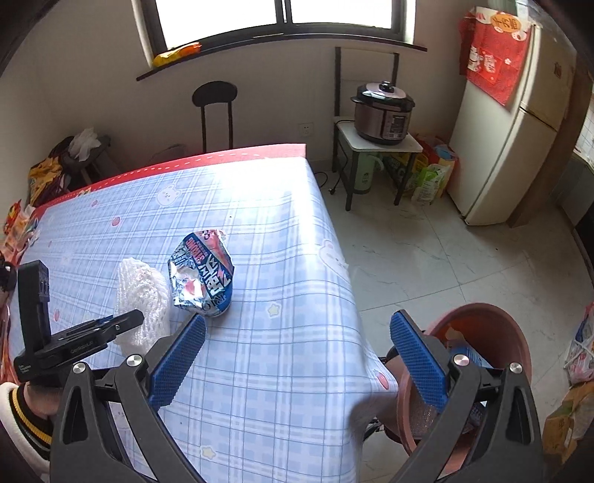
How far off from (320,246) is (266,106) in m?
1.141

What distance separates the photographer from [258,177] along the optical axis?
392mm

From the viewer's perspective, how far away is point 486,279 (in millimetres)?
975

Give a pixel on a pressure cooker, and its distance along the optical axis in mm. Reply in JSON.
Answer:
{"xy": [384, 112], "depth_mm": 798}

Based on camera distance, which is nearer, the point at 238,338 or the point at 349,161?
the point at 238,338

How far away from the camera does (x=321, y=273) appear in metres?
0.252

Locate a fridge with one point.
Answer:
(520,123)

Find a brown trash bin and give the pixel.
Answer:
(498, 327)

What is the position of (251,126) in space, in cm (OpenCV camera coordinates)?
(-25.9, -70.2, 118.5)

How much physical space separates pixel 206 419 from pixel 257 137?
1372 mm

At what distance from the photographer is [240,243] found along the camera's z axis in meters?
0.314

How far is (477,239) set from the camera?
1.126m

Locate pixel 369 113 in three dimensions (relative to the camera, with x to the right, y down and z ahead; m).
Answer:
(0.326, -0.592, 0.847)

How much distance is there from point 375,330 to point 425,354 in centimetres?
95.6

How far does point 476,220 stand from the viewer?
43.98 inches

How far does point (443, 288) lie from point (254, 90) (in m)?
1.434

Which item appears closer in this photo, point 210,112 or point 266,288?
point 266,288

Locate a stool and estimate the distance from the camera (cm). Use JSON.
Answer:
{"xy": [215, 93], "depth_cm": 82.2}

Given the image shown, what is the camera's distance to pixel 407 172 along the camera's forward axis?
3.626ft

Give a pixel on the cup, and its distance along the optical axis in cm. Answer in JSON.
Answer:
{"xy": [202, 275], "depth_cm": 23.9}

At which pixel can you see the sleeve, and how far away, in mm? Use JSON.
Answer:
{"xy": [139, 290], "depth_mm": 221}

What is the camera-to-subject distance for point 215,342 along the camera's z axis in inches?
9.35

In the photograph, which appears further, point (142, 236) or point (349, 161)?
point (349, 161)
